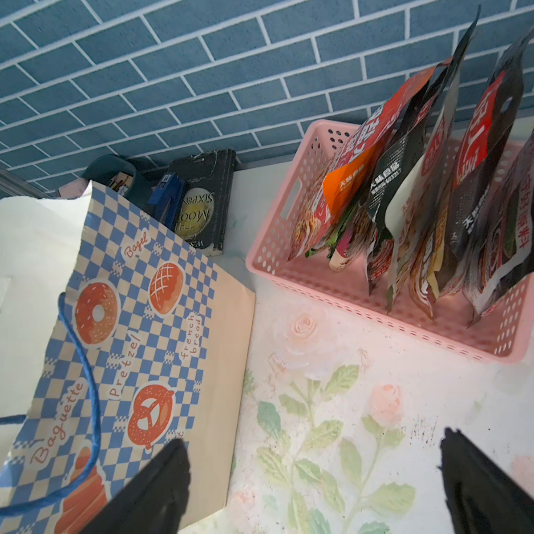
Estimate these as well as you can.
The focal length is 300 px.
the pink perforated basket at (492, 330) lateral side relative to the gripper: Right
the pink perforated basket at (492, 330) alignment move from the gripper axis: Right by 23.0 centimetres; down by 13.8 centimetres
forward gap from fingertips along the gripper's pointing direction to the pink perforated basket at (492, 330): 25.0 centimetres
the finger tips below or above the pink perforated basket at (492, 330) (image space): Below
